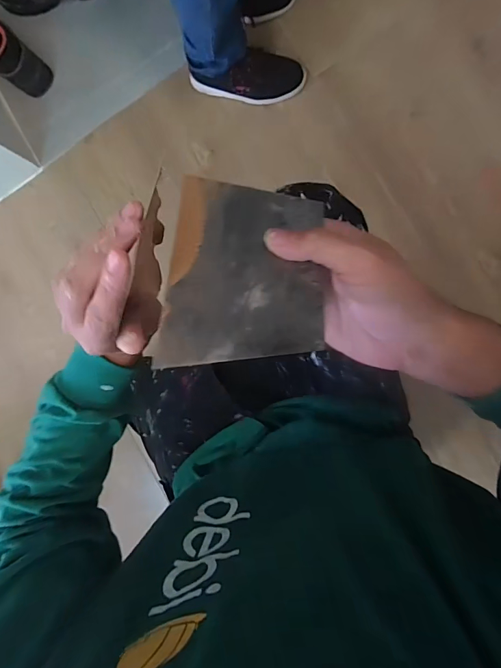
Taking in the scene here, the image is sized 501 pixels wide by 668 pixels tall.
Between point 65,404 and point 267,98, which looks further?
point 267,98

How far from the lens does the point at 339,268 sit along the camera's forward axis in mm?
242

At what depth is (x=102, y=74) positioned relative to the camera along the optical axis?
3.290 feet

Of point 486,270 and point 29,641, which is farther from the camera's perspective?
point 486,270

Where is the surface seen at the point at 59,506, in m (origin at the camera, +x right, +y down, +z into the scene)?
(-0.189, 0.172, 0.390)

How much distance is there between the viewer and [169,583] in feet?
1.17

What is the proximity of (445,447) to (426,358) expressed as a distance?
732mm

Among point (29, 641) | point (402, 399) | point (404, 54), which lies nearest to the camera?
point (29, 641)

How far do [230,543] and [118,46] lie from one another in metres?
1.14

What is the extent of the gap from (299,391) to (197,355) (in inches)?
14.47

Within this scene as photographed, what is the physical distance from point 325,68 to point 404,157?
26.7 cm

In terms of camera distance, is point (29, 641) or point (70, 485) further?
point (70, 485)

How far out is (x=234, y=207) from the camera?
273 mm

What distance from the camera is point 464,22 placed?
81.5 centimetres

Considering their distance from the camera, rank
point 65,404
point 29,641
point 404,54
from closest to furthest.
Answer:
point 29,641
point 65,404
point 404,54

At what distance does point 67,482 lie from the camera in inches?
15.06

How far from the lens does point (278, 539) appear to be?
0.37 metres

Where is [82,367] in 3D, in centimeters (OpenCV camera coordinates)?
(-15.7, 3.2, 36.6)

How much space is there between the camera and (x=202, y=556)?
392mm

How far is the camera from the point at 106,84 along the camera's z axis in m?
1.01

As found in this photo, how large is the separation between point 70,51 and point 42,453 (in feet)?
3.47

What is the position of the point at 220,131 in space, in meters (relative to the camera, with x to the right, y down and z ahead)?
(-0.073, -0.482, 0.935)

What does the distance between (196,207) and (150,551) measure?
341mm
